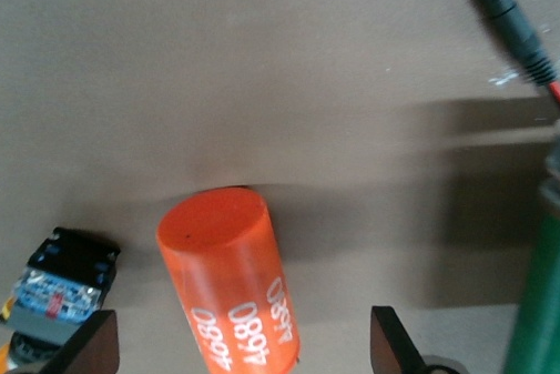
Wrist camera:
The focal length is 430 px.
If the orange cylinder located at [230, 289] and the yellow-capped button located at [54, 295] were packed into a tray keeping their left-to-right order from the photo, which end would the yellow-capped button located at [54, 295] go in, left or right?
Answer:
left
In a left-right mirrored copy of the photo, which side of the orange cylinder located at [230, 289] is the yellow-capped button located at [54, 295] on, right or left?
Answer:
right
